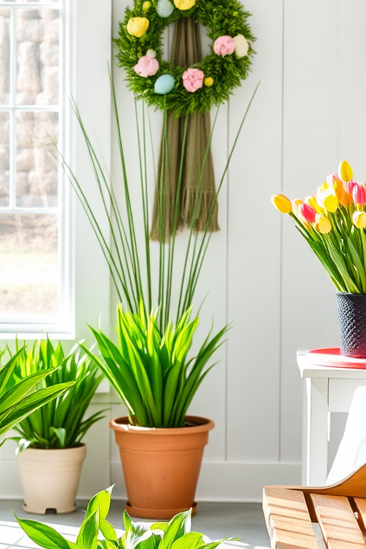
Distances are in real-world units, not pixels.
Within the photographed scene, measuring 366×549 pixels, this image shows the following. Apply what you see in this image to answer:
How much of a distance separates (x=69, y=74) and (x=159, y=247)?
732 millimetres

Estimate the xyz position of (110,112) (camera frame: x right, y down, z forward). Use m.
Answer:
(-0.27, -0.59, 4.16)

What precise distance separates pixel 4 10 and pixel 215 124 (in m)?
0.90

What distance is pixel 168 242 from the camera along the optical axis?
4140 mm

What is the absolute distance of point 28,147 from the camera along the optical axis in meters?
4.28

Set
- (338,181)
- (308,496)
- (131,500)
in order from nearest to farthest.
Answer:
(308,496), (338,181), (131,500)

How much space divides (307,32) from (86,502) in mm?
1879

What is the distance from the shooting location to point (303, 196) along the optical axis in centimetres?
418

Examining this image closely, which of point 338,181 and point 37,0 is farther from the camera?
point 37,0

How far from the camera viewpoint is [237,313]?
4.22 m

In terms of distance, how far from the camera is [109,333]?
14.0ft

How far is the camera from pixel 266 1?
4.11m

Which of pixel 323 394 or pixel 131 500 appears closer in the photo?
pixel 323 394

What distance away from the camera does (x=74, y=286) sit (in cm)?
422

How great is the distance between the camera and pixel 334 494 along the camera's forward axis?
2539mm

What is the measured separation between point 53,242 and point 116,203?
31 centimetres

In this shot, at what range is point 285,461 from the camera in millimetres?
4245

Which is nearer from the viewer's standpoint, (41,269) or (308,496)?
(308,496)

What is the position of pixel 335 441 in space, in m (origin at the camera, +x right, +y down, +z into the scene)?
(0.55, 0.60, 4.19)

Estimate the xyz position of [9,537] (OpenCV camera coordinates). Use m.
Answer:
(-0.56, 0.84, 3.78)

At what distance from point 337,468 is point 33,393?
83 centimetres

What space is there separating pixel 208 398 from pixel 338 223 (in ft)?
4.39

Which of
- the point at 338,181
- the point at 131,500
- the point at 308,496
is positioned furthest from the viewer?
the point at 131,500
